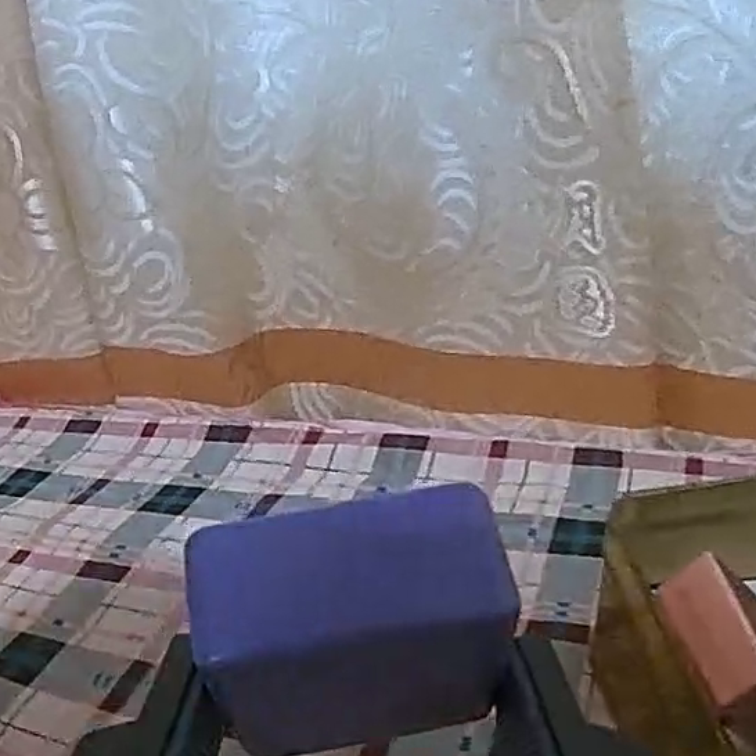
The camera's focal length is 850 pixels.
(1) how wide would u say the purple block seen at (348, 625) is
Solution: around 1.5 inches
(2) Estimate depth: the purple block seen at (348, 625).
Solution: around 3.8 inches
